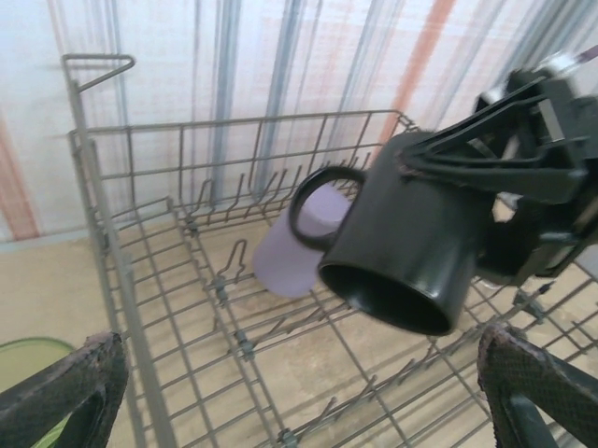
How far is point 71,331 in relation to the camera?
39.7 centimetres

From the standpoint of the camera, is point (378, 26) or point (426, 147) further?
point (378, 26)

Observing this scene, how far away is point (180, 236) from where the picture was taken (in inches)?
19.42

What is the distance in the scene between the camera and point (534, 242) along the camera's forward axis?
208 millimetres

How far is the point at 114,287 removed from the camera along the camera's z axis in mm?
403

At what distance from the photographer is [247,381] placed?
0.380 meters

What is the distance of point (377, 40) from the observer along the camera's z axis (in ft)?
1.826

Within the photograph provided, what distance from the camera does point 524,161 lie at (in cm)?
16.5

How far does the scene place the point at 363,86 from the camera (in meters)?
0.605

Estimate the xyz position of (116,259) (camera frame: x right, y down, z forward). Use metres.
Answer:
(-0.097, 0.020, 0.196)

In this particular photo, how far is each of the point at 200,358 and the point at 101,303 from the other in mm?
139

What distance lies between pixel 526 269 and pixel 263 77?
0.409m

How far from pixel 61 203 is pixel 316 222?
1.170 feet

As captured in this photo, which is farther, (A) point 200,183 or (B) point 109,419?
(A) point 200,183

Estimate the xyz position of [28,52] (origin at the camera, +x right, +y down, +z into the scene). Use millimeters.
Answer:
(-265, -168, 359)

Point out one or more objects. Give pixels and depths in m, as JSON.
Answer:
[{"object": "black mug", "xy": [411, 243], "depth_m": 0.182}]

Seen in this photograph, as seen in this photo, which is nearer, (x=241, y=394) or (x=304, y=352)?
(x=241, y=394)

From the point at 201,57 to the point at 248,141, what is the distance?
0.491ft
